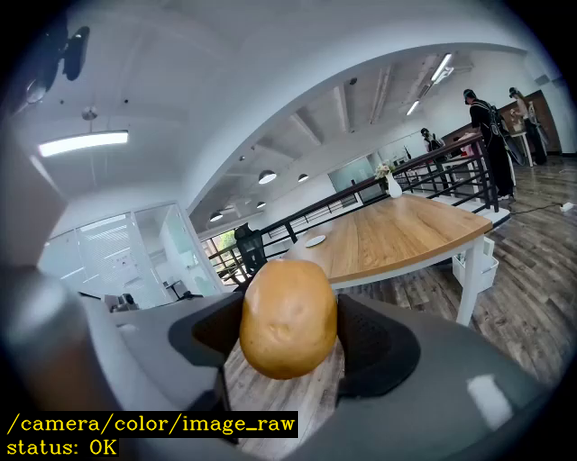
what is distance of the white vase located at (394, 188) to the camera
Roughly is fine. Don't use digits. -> ninety-two centimetres
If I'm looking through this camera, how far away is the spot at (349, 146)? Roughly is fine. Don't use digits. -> five hundred twenty-six centimetres
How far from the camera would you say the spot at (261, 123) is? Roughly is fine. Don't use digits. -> one hundred forty-one centimetres
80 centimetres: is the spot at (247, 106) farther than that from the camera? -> yes
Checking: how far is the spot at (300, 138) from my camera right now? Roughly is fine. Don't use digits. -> four hundred eighty-seven centimetres
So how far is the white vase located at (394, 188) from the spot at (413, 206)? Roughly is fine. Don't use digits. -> forty-one centimetres
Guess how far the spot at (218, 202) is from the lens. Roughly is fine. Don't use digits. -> six hundred nine centimetres
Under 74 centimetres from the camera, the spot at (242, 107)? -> no
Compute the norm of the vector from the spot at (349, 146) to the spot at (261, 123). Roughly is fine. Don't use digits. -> five hundred forty-four centimetres
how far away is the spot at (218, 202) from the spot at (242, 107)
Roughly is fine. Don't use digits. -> five hundred thirty-nine centimetres
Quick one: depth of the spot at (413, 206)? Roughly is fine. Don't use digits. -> sixty centimetres
